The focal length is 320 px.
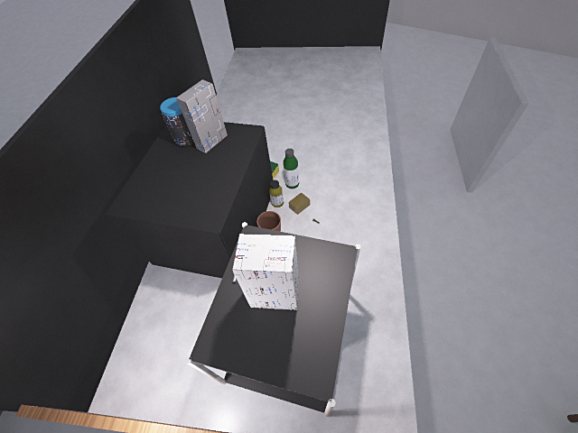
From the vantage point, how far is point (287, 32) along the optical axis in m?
1.731

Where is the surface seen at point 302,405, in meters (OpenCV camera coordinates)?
(0.034, 0.463, 0.774)

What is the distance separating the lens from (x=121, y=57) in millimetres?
1159

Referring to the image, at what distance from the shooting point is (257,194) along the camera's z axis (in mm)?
1004

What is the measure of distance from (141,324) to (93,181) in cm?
50.1

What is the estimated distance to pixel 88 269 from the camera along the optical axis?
1052 millimetres

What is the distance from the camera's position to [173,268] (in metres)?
1.022

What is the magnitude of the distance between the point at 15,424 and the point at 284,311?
167.4 centimetres

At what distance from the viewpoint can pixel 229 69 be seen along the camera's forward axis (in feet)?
5.590

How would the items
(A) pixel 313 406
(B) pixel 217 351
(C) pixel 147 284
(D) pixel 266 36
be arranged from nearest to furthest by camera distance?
(B) pixel 217 351 < (A) pixel 313 406 < (C) pixel 147 284 < (D) pixel 266 36

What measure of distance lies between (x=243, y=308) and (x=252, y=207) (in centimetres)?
39.0

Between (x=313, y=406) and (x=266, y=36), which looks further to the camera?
(x=266, y=36)

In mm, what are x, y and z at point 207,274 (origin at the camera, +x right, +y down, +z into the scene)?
(-258, 184, 999)

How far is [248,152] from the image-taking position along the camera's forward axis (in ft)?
2.977

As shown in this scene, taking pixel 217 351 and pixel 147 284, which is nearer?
pixel 217 351

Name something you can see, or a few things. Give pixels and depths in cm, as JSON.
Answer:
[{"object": "bottle", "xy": [291, 170], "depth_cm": 110.5}, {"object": "box", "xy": [202, 115], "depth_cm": 84.0}]

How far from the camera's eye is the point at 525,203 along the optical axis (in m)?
1.956

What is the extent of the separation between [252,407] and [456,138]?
2.197m
